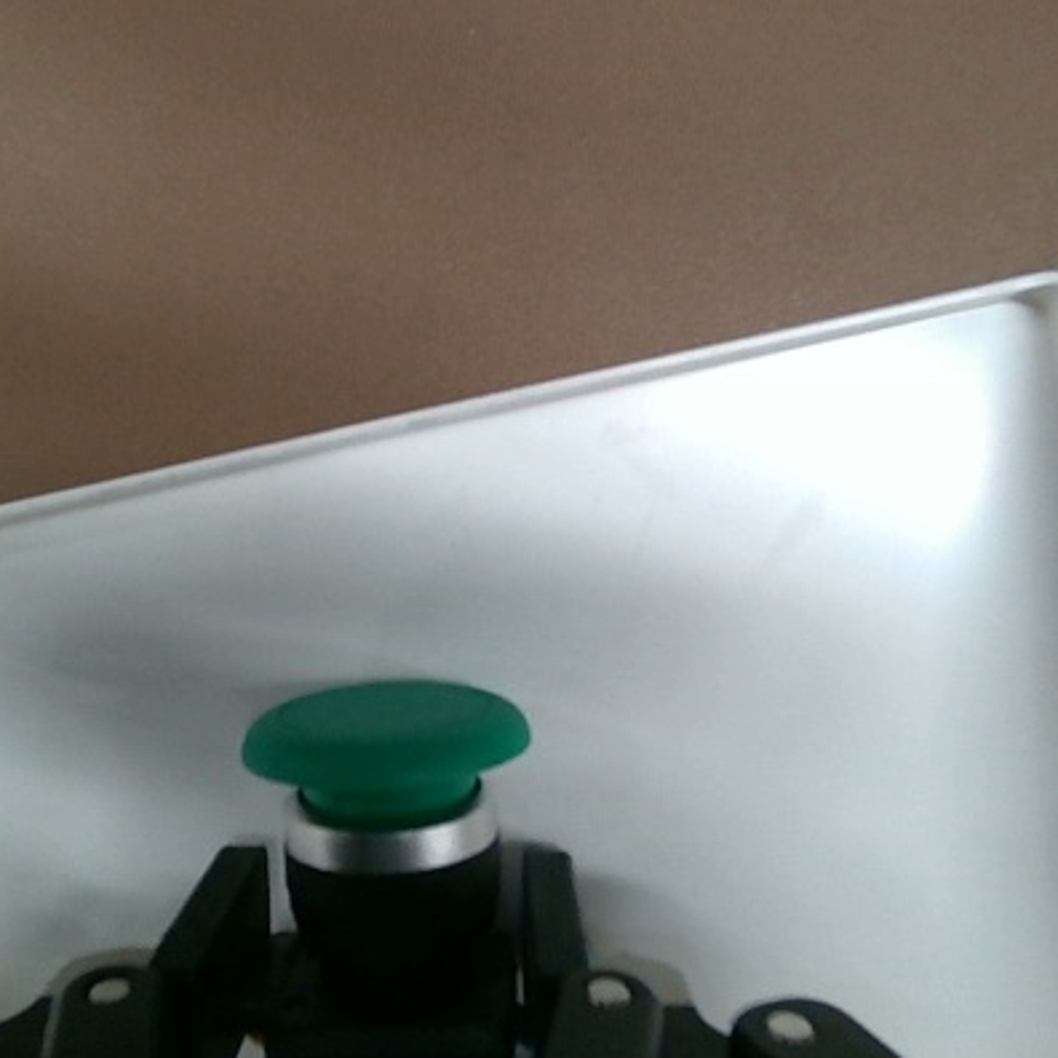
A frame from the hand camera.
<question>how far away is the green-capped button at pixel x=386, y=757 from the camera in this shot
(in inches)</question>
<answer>5.3 inches</answer>
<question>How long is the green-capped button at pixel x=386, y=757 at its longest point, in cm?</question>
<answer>3.7 centimetres</answer>
